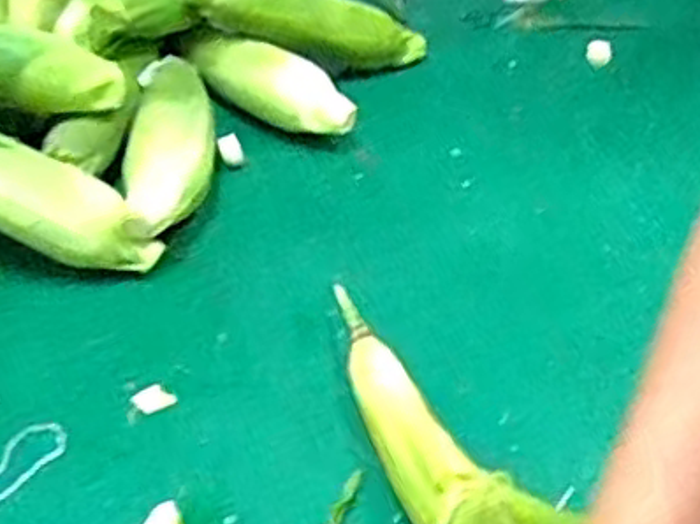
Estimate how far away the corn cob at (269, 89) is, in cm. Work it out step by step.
Edges: (182, 43), (355, 120)
True span ≈ 15.4 cm
Span in the image = sqrt((355 - 182)^2 + (120 - 43)^2) = 189 px
Focal length ≈ 1000 px
Depth = focal length * true span / span in the image = 1000 * 15.4 / 189 = 81.5 cm
